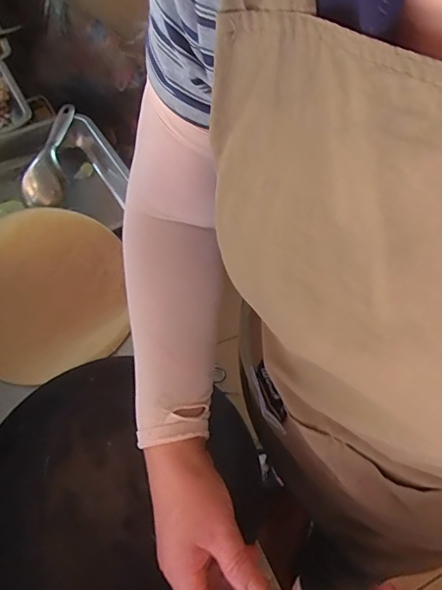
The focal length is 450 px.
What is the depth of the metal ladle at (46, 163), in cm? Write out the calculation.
Opposite edges: (63, 105), (49, 206)
Actual size ≈ 16.1 cm
Size in pixels = sqrt((63 - 49)^2 + (206 - 105)^2) = 102 px
Distance from the camera = focal length * actual size / size in pixels = 450 * 16.1 / 102 = 71.0 cm
